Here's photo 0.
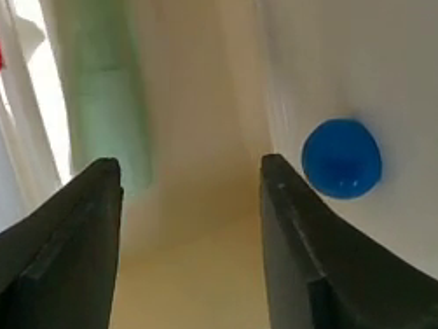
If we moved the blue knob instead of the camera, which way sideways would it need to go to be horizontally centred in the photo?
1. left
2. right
1
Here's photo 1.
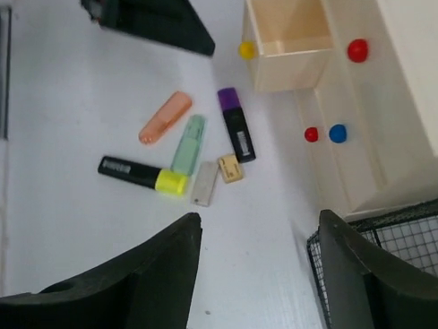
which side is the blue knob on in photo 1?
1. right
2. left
1
